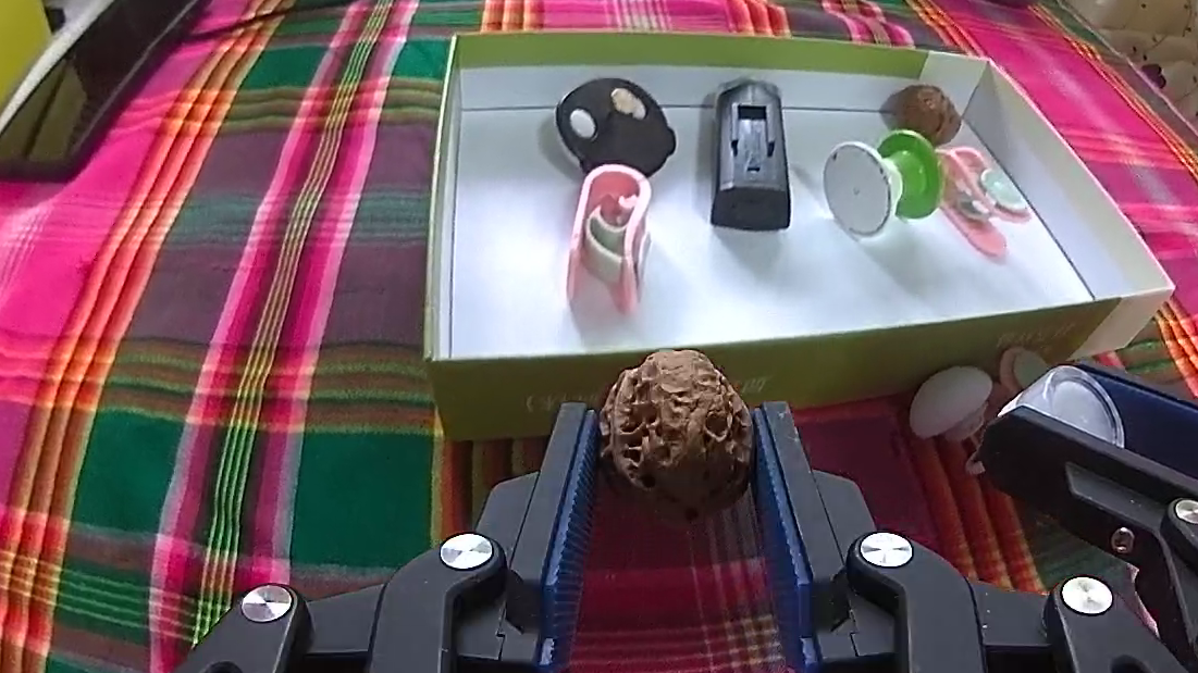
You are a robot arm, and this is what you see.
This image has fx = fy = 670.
Prompt: Moving straight at a fixed speed, which of the walnut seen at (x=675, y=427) or the dark phone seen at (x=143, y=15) would take the camera fewer seconds to touch?
Response: the walnut

Prompt: After the wrist spins the camera half a turn around its viewing axis, where would the dark phone be relative to the walnut: right or left?
Response: right

Prompt: If we cropped this photo down to only its right half, would the dark phone still be in it?
Response: no

Prompt: When painting this scene from back to front, would the dark phone be painted before the walnut?
Response: yes

Prompt: Which side border of the image, right or left, has less space between it and the green box seen at (x=1074, y=275)?
Response: right

